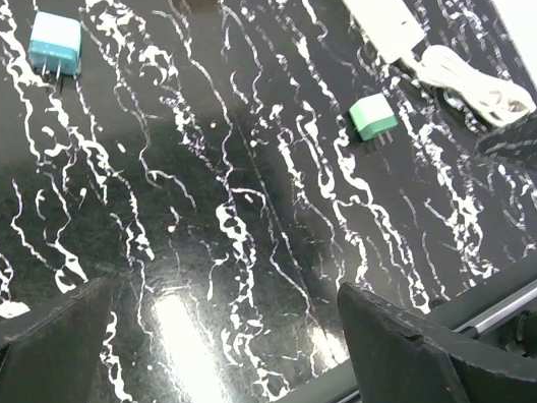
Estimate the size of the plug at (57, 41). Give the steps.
Actual size ≈ 5.3 cm
Endpoints: (51, 73), (62, 16)
Apparent size = √((62 - 51)² + (73 - 16)²) = 58 px
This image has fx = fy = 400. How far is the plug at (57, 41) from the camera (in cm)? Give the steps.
Depth = focal length · actual size / apparent size = 400 · 5.3 / 58 = 36.6 cm
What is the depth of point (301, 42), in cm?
49.2
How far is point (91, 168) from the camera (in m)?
0.38
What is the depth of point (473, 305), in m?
0.50
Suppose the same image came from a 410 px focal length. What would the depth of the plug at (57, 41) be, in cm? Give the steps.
Depth = focal length · actual size / apparent size = 410 · 5.3 / 58 = 37.5 cm
